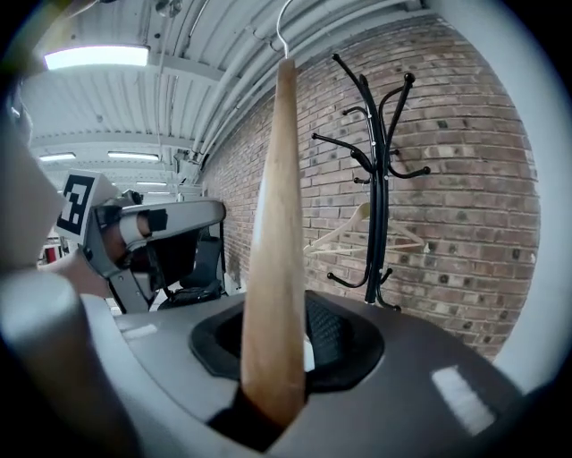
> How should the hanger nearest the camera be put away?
Hang it by its metal hook.
> How far from the camera would you say the surface at 315,109 is in feet? Round it. Return JSON.
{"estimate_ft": 2}
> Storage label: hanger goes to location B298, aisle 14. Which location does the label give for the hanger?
The label gives location B298 for the hanger.
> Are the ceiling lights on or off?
The ceiling lights are on.
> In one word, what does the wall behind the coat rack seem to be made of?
Brick
> Tell me whether the surface at 233,217 is closer to the camera than the coat rack at 378,178. Return JSON.
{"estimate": false}
> Are the camera and the surface at 224,114 more than 8 feet apart? Return JSON.
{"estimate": false}
